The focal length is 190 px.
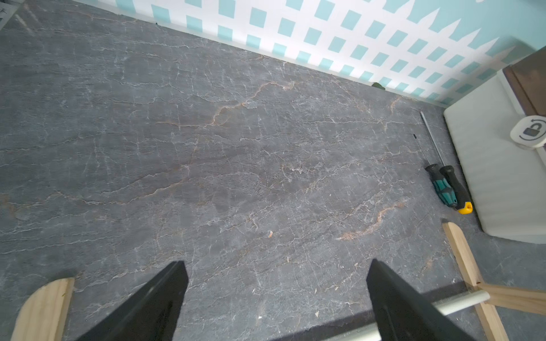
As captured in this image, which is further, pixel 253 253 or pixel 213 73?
pixel 213 73

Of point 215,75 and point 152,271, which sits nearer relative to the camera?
point 152,271

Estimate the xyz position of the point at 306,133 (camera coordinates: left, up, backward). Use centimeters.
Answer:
(-5.7, 5.7, -35.5)

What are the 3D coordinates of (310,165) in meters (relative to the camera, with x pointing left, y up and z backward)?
(-0.061, 0.000, -0.332)

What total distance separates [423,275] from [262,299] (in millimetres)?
280

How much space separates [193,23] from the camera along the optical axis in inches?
14.94

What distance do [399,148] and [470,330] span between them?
1.026ft

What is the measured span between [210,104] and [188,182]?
128 millimetres

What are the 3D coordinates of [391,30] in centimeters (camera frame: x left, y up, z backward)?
(-24.5, 26.8, -40.2)

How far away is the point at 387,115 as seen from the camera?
1.478ft

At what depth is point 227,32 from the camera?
0.397 metres

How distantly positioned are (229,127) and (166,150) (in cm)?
9.6

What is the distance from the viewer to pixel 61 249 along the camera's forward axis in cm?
19.8

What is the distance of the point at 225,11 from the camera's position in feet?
1.193

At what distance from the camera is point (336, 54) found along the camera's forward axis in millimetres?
447

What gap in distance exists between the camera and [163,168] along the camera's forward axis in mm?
257

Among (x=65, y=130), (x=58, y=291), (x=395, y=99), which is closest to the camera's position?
(x=58, y=291)

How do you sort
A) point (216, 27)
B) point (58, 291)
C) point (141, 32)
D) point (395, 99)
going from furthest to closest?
point (395, 99)
point (216, 27)
point (141, 32)
point (58, 291)

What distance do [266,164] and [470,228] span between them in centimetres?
45.1

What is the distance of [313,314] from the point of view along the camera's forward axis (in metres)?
0.249

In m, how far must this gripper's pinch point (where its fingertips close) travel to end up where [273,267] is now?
0.176

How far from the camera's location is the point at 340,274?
10.95 inches

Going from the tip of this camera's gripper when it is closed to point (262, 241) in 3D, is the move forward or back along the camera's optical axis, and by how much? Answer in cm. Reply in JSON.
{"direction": "forward", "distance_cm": 16.7}

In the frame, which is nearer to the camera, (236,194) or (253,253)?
(253,253)

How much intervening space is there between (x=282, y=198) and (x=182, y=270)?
20.7cm

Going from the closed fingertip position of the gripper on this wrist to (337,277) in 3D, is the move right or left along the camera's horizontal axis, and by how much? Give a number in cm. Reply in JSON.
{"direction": "right", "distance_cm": 8.9}

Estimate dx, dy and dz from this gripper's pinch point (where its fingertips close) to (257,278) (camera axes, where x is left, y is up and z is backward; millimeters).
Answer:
(23, -84, -149)
